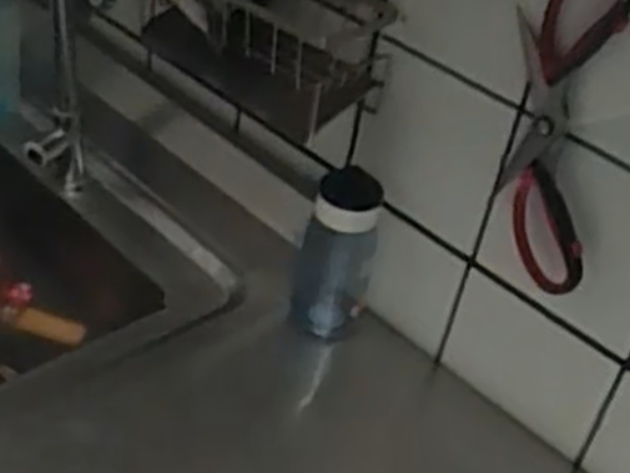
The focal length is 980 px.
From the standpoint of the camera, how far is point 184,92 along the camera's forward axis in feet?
3.41

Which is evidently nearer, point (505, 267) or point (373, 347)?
point (505, 267)

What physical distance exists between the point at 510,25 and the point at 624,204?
15.7cm

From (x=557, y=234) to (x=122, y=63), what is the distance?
1.792 feet

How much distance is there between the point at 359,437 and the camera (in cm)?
84.2

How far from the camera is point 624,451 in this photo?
0.81 m

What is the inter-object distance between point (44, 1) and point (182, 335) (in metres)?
0.47

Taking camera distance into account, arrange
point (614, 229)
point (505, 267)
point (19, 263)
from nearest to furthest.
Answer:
1. point (614, 229)
2. point (505, 267)
3. point (19, 263)

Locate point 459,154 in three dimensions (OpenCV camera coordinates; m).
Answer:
(0.120, -0.069, 0.821)

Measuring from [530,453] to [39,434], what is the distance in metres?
0.41

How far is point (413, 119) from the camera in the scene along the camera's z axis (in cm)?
83.5

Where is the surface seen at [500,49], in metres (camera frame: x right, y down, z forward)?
(0.143, -0.144, 0.759)

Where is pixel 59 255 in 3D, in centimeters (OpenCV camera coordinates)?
(-32.3, 2.4, 121.8)

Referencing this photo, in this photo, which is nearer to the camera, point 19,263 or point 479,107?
point 479,107

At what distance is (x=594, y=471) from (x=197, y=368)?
347 mm

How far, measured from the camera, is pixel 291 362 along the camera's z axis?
0.90 metres

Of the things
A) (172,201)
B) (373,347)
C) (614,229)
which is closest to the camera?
(614,229)

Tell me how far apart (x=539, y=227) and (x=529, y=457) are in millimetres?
213

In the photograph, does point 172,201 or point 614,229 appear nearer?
point 614,229

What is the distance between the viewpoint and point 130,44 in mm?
1069

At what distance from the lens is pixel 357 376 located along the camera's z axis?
2.965 feet

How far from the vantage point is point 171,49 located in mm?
936

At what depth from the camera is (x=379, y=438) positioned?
84.7 centimetres
